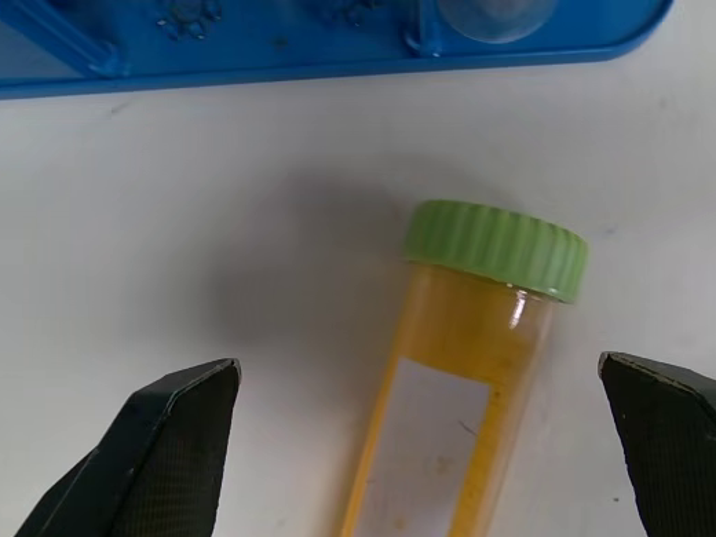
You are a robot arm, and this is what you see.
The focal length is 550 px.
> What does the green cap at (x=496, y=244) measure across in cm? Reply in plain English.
The real-world width of the green cap at (x=496, y=244) is close to 1.3 centimetres.
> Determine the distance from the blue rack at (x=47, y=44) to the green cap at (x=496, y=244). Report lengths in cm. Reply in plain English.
In the real scene, the blue rack at (x=47, y=44) and the green cap at (x=496, y=244) are separated by 9.6 centimetres, point to point.
